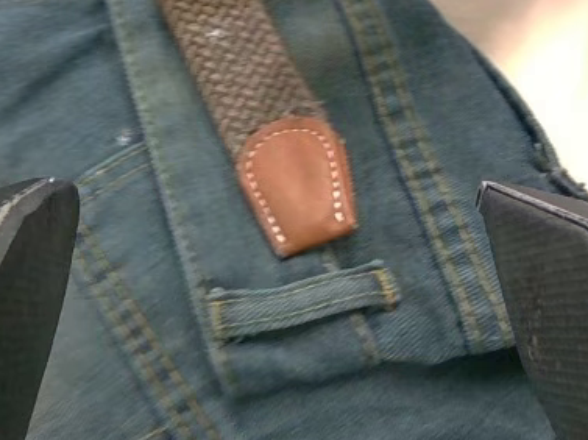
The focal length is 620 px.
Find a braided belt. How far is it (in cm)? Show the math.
Location: (217, 17)
Endpoints: (192, 73), (275, 31)
Span in pixels = sqrt((275 - 192)^2 + (73 - 31)^2) = 93 px
Actual span: about 2.9 cm
Distance from the camera = focal length * actual span / span in pixels = 620 * 2.9 / 93 = 19.3 cm
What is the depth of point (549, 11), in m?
0.232
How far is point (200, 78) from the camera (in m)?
0.185
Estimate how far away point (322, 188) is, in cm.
17.1
